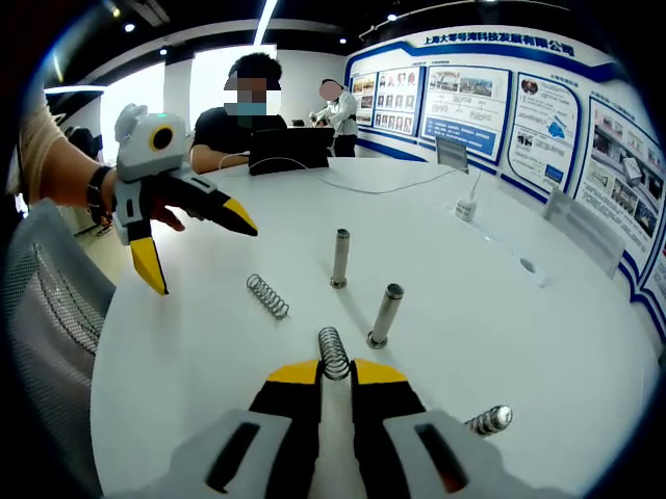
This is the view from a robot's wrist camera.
- camera-to-laptop near column 292, row 146 distance: 52 cm
- the spot at column 293, row 110 depth (from camera): 340 cm
- camera depth of the spot at column 307, row 260: 24 cm
- camera depth of the spot at column 252, row 384: 13 cm
